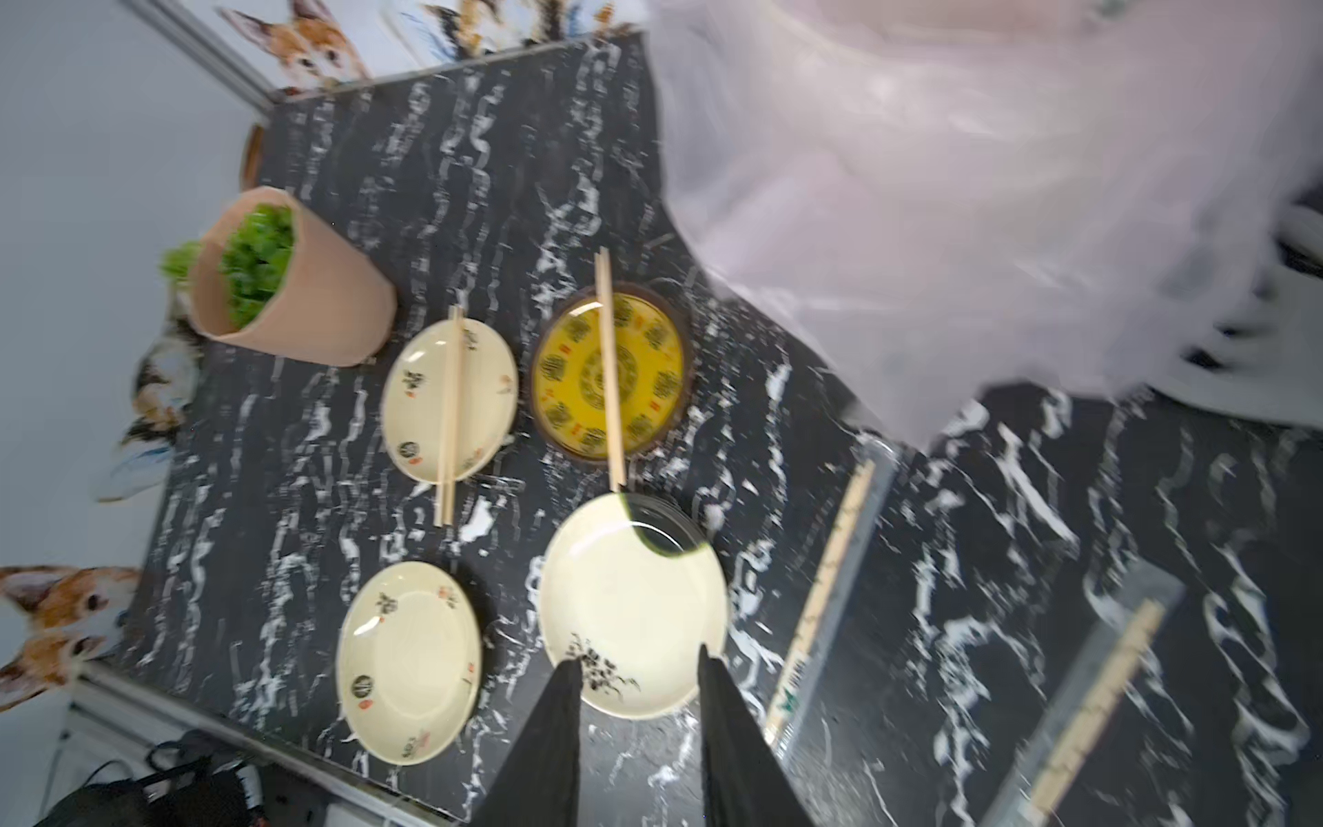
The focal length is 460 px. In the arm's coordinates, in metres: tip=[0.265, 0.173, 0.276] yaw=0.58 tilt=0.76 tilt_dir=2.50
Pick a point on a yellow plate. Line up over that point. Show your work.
Yellow plate: pixel (650, 340)
Going straight down, the gripper lands at: (756, 581)
Gap right in the image ≈ -0.080 m
Gap up in the image ≈ 0.181 m
Image right, in the arm's axes = (cos(yaw), sin(yaw)) = (cos(0.58), sin(0.58)) = (0.836, 0.548)
Image up, in the arm's axes = (-sin(yaw), cos(yaw)) = (-0.548, 0.836)
Move = gap right × image right + gap up × image up = -0.080 × (0.836, 0.548) + 0.181 × (-0.548, 0.836) = (-0.166, 0.107) m
New position = tip + move = (0.265, 0.173) + (-0.166, 0.107) = (0.099, 0.280) m
Distance to move = √((-0.166)² + 0.107²) = 0.197 m
Already lined up (within 0.02 m)? 0.197 ≥ 0.02, so no
